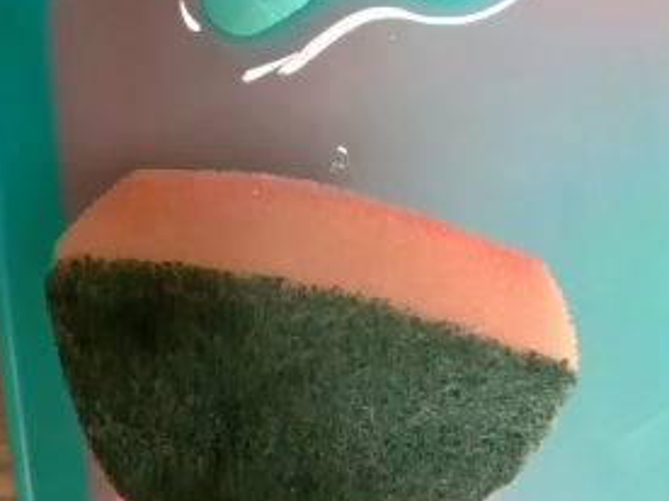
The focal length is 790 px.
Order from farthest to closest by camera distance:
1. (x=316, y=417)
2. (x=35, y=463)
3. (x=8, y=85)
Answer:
(x=35, y=463) > (x=8, y=85) > (x=316, y=417)

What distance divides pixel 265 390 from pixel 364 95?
96mm

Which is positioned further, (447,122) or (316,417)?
(447,122)

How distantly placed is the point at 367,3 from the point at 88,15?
5.4cm

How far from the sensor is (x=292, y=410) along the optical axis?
0.270 ft

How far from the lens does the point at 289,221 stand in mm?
90

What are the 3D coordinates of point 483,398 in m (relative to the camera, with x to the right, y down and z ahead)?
(0.016, 0.016, 0.085)

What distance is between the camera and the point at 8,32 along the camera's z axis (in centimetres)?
14.3

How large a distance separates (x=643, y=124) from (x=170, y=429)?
134 millimetres

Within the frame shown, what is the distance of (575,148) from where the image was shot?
0.577ft

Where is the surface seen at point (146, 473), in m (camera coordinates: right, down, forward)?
(-0.021, 0.024, 0.084)

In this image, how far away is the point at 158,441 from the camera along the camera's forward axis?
0.083m

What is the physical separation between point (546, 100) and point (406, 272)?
97 mm

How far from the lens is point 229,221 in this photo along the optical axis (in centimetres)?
8.8

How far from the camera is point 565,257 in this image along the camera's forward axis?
18.4cm

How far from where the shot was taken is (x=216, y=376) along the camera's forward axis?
0.081 m

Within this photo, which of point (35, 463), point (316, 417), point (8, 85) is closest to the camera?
point (316, 417)

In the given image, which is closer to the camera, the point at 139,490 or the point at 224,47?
the point at 139,490

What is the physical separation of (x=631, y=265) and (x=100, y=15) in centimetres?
12.8

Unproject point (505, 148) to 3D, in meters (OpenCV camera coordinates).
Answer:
(0.036, -0.021, 0.173)

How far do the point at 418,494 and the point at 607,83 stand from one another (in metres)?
0.117

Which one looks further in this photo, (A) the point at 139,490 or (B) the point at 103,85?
(B) the point at 103,85

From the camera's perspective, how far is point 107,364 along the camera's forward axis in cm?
8.3
